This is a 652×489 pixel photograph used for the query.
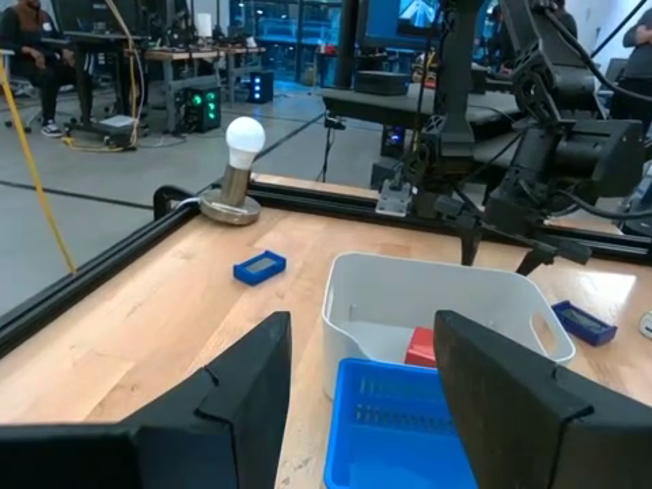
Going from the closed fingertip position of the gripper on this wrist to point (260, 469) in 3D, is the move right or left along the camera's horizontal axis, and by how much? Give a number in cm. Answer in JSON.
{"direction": "left", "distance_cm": 2.0}

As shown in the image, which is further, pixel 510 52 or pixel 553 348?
pixel 510 52

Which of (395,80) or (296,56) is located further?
(296,56)

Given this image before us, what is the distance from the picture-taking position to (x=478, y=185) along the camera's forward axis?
95.1 cm

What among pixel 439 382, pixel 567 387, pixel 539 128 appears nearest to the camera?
pixel 567 387

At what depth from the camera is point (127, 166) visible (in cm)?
357.2

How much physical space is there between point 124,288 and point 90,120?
4200 millimetres

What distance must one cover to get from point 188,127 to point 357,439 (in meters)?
4.930

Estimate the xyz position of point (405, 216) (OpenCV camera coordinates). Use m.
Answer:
(0.131, -0.046, 0.730)

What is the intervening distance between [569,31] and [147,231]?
1.911 feet

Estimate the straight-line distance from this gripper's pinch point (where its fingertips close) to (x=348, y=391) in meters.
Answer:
0.238

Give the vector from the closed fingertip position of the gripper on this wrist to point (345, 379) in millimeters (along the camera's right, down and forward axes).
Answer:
(6, 79, 213)

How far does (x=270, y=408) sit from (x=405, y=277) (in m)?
0.381

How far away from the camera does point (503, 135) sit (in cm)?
106.6

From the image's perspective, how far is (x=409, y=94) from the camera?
3.777ft

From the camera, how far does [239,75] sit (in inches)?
209.63

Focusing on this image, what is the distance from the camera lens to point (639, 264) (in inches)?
26.36

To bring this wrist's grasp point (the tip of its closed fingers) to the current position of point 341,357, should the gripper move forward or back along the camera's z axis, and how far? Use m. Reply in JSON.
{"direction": "forward", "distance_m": 0.235}

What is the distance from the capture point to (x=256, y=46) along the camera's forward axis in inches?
196.13

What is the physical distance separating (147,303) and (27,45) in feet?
13.703

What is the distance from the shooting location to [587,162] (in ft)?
1.428

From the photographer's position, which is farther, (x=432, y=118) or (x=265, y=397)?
(x=432, y=118)

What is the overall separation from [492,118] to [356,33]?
0.384m

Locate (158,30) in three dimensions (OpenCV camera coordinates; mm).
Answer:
(-1585, -2020, 4129)

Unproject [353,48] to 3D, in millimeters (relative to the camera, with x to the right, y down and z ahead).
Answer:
(70, -496, 1116)

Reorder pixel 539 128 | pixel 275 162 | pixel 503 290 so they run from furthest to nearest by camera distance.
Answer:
pixel 275 162, pixel 539 128, pixel 503 290

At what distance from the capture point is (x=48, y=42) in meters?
3.586
